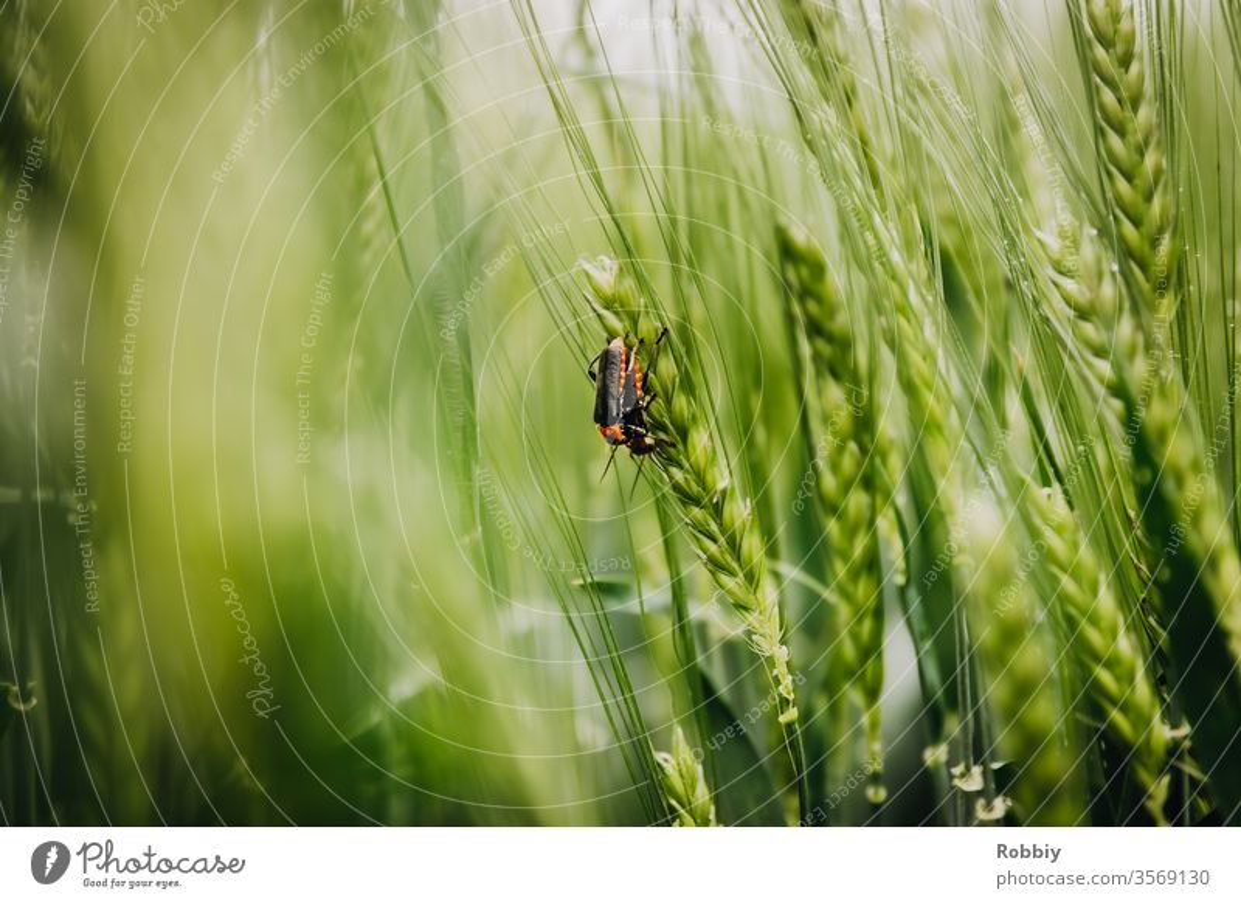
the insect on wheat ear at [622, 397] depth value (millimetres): 105
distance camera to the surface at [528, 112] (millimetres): 111
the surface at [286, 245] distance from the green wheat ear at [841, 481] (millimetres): 71
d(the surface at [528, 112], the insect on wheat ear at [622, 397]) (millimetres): 36
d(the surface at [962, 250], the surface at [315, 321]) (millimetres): 77
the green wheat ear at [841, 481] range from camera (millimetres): 110
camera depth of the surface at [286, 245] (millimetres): 111
